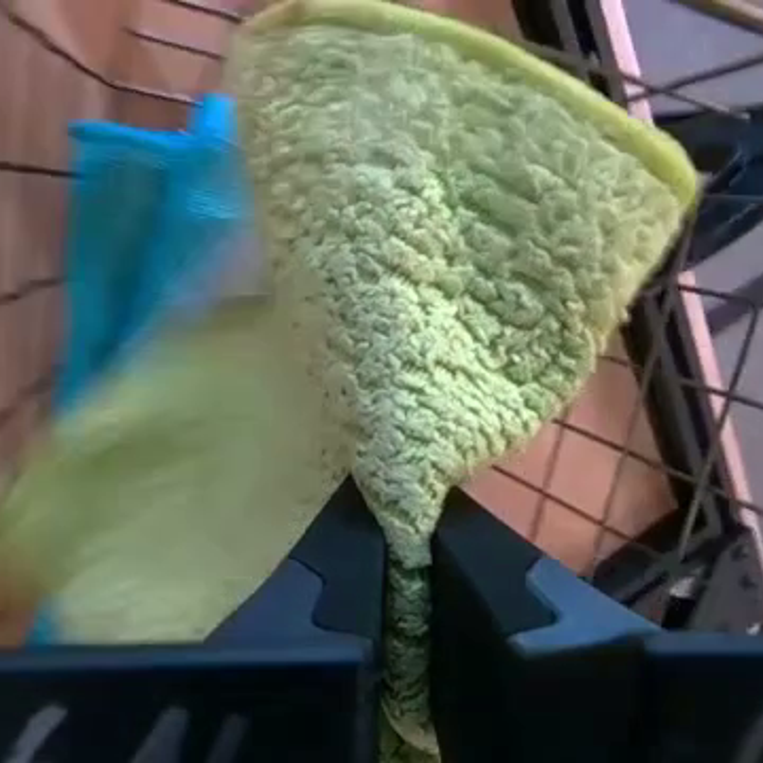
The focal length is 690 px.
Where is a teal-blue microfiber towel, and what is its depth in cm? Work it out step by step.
Location: (136, 213)
Edge pixels: (66, 249), (222, 258)
Size in pixels = √((222 − 66)² + (258 − 249)²) = 156 px
Real size ≈ 4.7 cm
Depth = focal length × real size / size in pixels = 690 × 4.7 / 156 = 20.8 cm
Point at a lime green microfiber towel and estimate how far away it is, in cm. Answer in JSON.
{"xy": [460, 276], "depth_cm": 9.2}
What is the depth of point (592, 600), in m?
0.065
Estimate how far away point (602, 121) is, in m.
0.093
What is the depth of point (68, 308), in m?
0.208
